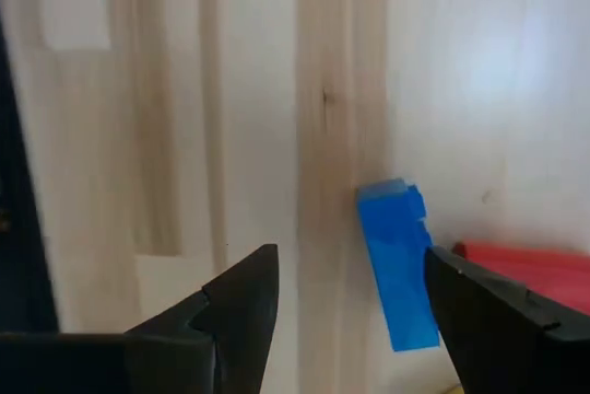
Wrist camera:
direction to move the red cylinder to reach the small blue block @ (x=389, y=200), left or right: left
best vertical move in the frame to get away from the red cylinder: up
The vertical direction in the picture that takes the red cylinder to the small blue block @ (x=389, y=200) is up.
